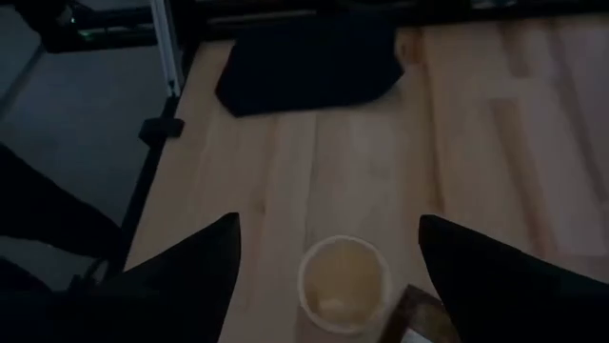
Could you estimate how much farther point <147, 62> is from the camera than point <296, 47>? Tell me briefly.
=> Approximately 7cm.
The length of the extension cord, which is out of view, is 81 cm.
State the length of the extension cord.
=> 81 cm
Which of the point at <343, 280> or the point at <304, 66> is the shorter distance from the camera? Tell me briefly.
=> The point at <343, 280> is closer to the camera.
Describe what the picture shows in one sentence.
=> A dimly lit wooden tabletop holds a dark, flat-looking item near the back, a round tan object with a pale rim and a partly hidden brown item, with dark gripper fingers at the bottom of the view.
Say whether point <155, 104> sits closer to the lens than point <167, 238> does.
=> nope
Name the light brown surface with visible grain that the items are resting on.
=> A wooden tabletop
